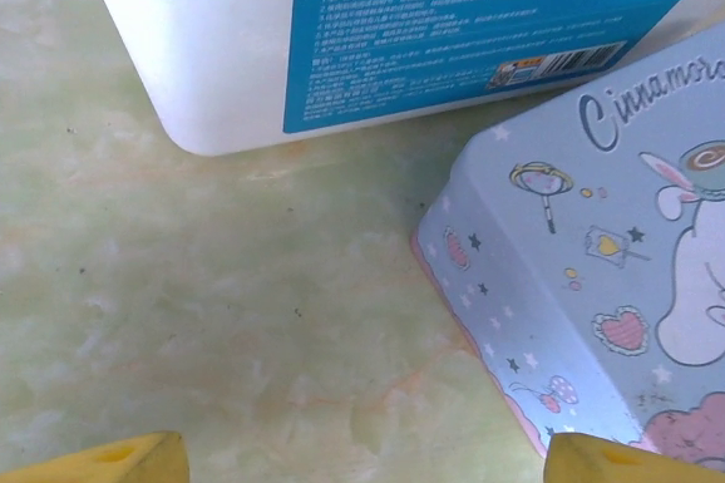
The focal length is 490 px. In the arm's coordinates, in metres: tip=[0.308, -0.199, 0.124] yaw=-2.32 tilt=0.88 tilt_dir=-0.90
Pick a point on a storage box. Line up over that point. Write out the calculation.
Storage box: pixel (587, 241)
Where the gripper would land: (314, 440)
Gap right in the picture ≈ 0.079 m
Gap up in the picture ≈ 0.062 m
Picture right, in the arm's axes = (cos(yaw), sin(yaw)) = (cos(-2.32), sin(-2.32)) = (-0.681, -0.732)
Picture up, in the arm's axes = (-sin(yaw), cos(yaw)) = (0.732, -0.681)
Move = gap right · picture right + gap up · picture up = 0.079 · (-0.681, -0.732) + 0.062 · (0.732, -0.681) = (-0.008, -0.100) m
Target = tip + move = (0.308, -0.199) + (-0.008, -0.100) = (0.300, -0.299) m
Distance to move = √((-0.008)² + (-0.100)²) = 0.100 m
Lined up before moving (within 0.02 m)? 0.100 ≥ 0.02, so no
